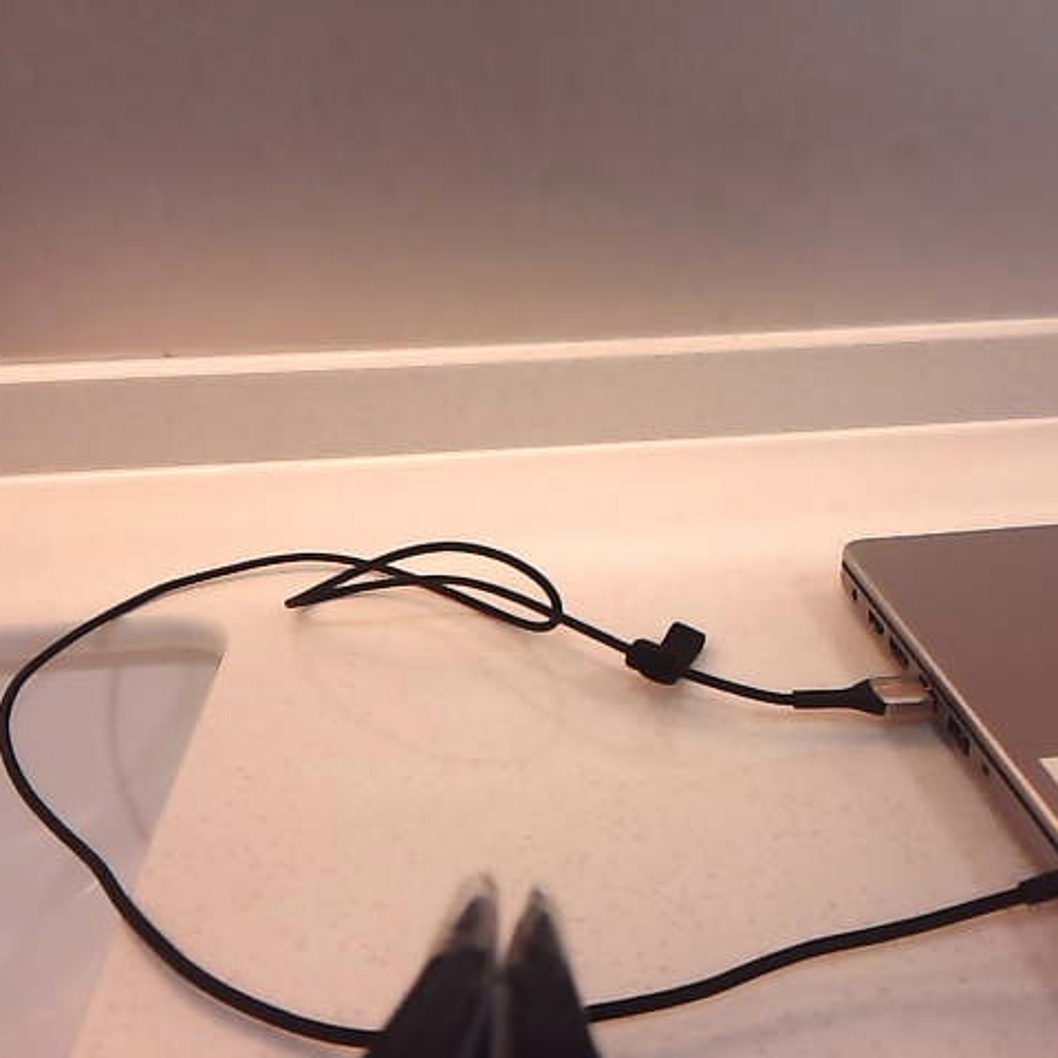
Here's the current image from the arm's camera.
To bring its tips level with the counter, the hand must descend 0.12 m.
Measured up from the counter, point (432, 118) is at 0.16 m.
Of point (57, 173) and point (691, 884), point (691, 884) is lower.
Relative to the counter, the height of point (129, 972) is 0.00 m.
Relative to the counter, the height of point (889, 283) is 0.07 m.
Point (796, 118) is 0.16 m above the counter.
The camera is 0.19 m above the counter.
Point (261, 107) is 0.17 m above the counter.
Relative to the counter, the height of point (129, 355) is 0.06 m.
